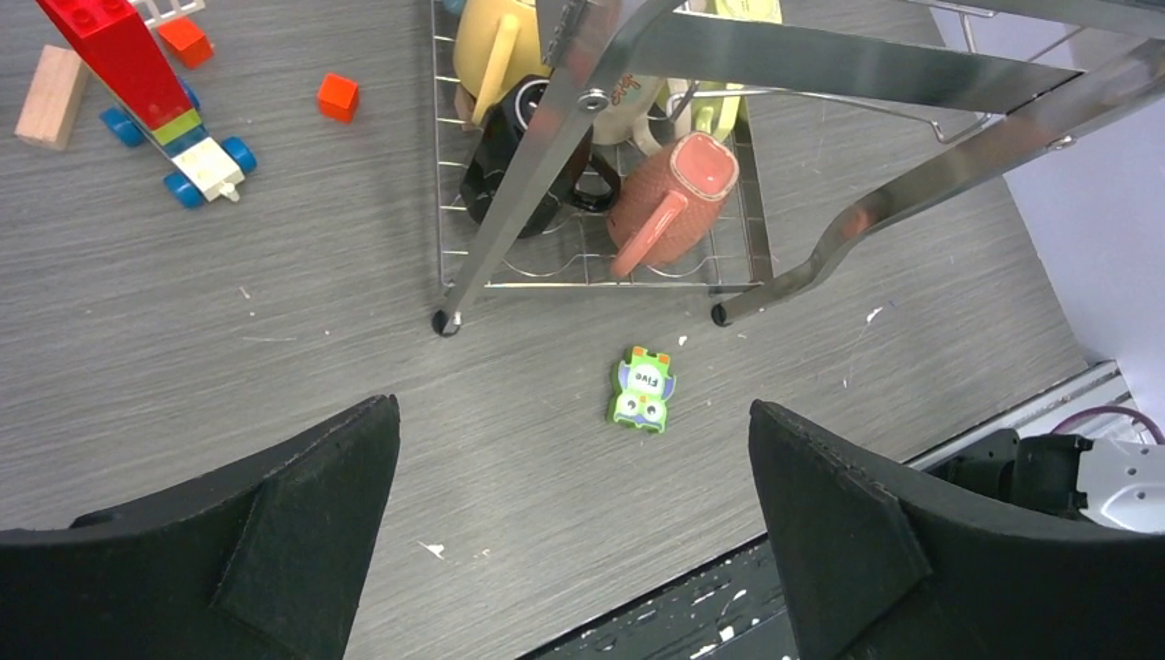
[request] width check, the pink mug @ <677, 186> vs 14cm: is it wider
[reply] nope
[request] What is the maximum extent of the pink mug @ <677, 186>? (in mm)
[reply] I'd say 112mm.
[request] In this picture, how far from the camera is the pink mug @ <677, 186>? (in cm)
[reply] The depth is 41.8cm.
